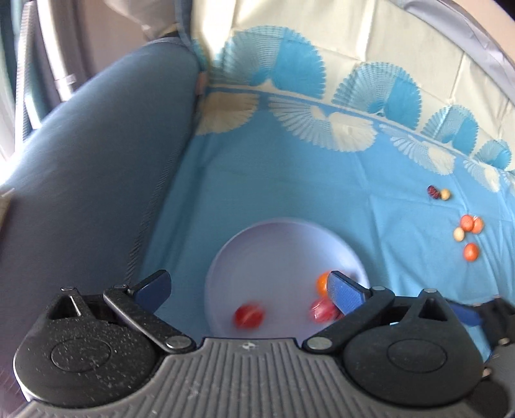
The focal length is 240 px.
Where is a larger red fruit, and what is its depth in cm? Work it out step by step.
Location: (249, 315)
Endpoints: (233, 316), (264, 316)
Apparent size = 264 - 233 = 31 px
Actual size ≈ 3.2 cm
Distance = focal length × actual size / apparent size = 240 × 3.2 / 31 = 24.8 cm
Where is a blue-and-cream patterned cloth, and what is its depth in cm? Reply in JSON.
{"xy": [347, 156], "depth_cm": 44.8}
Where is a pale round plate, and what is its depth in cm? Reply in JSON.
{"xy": [270, 264], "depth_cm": 29.0}
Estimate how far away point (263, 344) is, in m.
0.060
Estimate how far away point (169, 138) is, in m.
0.335
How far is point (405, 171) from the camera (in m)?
0.443
